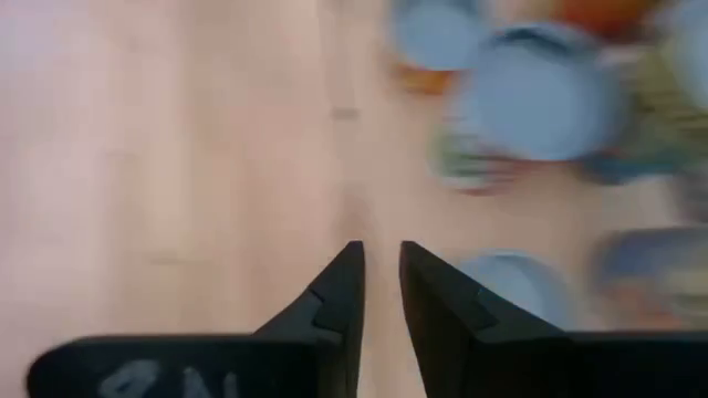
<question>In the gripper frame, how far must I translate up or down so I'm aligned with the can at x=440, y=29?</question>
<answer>Up by 76 mm.</answer>
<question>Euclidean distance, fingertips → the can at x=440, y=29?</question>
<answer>Roughly 173 mm.</answer>
